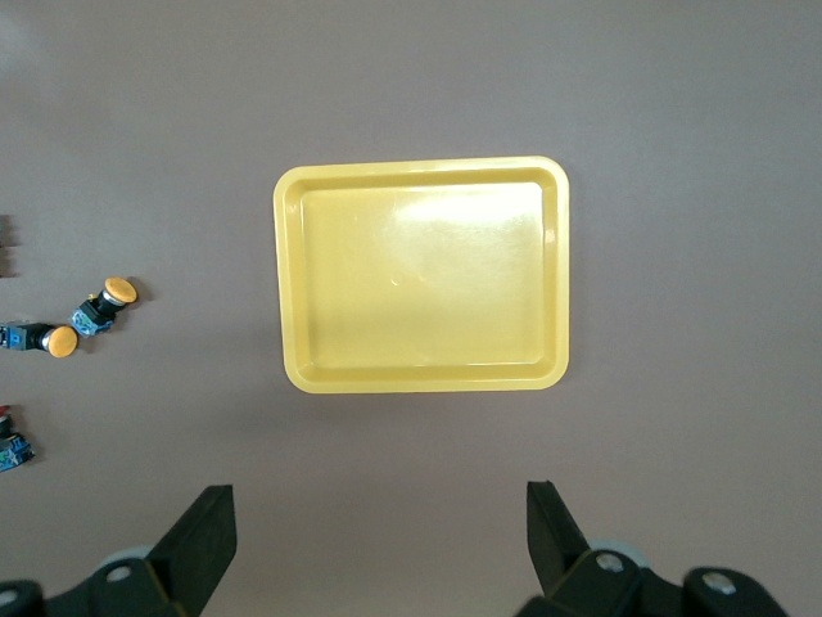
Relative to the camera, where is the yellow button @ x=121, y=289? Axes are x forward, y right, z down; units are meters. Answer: [0.592, -0.351, -0.025]
